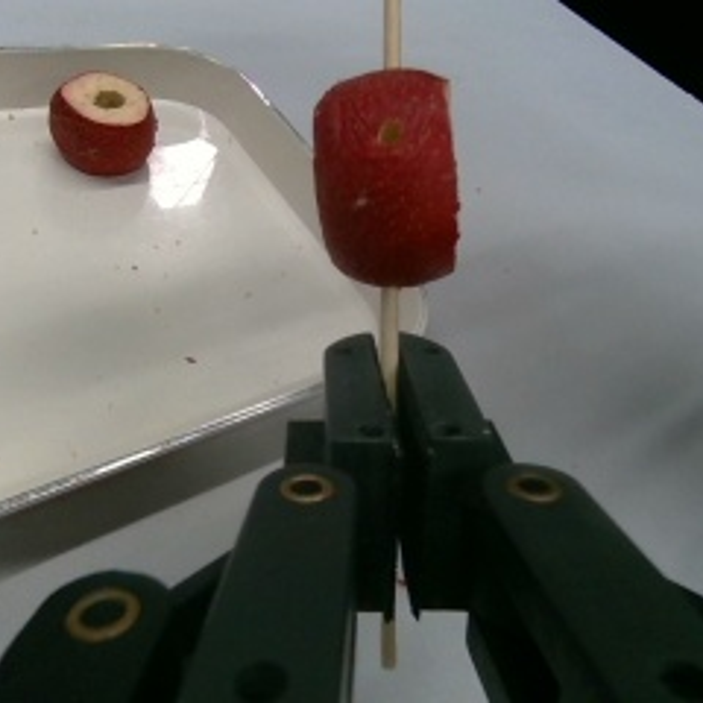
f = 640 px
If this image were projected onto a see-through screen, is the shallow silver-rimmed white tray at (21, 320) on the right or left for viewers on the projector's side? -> left
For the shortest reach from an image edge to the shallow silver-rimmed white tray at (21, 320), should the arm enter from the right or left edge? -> left
